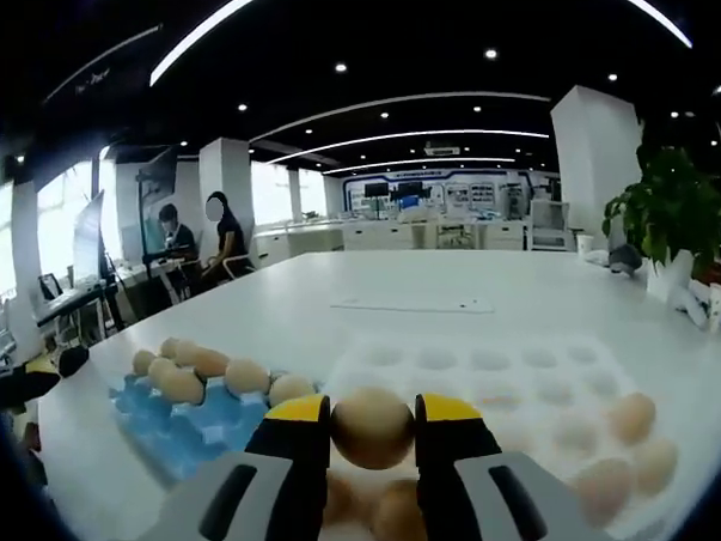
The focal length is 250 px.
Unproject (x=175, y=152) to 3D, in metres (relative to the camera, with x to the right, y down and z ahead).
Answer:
(-1.290, -0.823, 1.256)

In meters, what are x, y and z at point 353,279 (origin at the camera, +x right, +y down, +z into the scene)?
(-0.019, 0.023, 0.658)

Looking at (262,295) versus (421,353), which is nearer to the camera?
(421,353)

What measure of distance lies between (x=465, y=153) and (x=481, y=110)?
66.42 inches

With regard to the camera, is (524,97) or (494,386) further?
(524,97)

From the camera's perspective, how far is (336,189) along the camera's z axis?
625.6 cm

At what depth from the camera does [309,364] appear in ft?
0.973

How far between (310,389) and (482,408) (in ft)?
0.438

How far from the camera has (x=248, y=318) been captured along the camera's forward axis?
1.498ft

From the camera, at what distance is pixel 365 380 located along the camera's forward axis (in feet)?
0.673

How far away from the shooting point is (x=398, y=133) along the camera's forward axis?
4.985 metres

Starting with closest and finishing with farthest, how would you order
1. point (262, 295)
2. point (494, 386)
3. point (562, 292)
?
point (494, 386) → point (562, 292) → point (262, 295)

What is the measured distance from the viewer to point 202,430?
13.3 centimetres

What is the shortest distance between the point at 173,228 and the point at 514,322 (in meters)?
2.974

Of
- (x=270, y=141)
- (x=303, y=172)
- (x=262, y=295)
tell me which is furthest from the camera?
(x=303, y=172)

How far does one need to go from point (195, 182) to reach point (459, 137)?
5.990 metres

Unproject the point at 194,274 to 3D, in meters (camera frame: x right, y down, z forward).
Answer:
(-1.683, 0.028, 2.158)

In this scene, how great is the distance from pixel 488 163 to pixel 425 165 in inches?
62.75

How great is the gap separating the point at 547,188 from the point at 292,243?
6069mm

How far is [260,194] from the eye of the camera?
18.598ft

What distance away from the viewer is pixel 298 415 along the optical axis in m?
0.080

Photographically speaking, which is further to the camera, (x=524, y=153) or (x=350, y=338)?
(x=524, y=153)

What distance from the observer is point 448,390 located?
178mm
